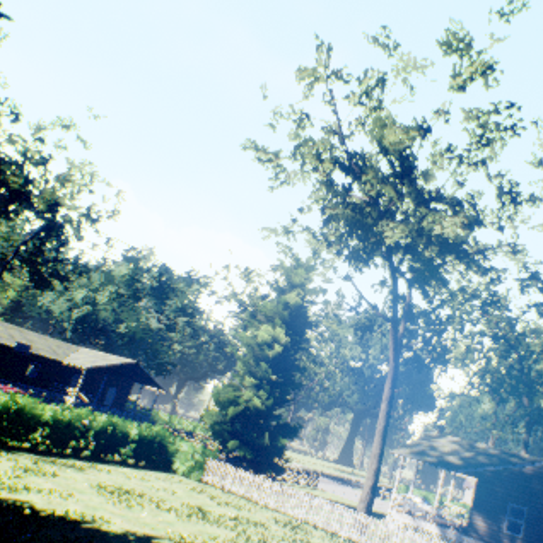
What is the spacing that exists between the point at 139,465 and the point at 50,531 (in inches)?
672

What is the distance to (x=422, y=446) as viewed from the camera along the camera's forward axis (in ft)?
113

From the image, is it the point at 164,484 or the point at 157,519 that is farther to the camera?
the point at 164,484

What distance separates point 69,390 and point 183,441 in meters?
33.4

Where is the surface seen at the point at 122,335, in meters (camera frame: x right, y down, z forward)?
(-20.93, 9.74, 82.71)

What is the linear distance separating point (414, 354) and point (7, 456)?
20.3m

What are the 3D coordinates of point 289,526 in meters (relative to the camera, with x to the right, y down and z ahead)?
(0.88, 11.29, 23.33)

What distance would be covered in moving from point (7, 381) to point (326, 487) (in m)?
34.5

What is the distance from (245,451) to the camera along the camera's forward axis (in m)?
34.9

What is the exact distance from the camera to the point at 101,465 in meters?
27.1

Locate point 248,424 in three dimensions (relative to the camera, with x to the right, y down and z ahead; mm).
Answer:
(-1373, 10636, 37400)

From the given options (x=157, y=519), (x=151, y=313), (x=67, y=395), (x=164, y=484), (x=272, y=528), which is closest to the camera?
(x=157, y=519)

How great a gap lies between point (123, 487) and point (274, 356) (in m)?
16.0

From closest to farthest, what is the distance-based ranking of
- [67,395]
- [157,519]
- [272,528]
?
[157,519] < [272,528] < [67,395]

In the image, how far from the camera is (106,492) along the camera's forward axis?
822 inches

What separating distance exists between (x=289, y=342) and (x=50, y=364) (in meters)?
35.1

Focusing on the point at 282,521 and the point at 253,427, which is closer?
the point at 282,521

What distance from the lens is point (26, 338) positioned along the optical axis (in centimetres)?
6279

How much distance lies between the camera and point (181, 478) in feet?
97.5

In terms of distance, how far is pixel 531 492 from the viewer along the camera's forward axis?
27.7 meters

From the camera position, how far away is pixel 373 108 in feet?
86.2

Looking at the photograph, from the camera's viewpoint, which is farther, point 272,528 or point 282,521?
point 282,521

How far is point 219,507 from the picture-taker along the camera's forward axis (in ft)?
78.1
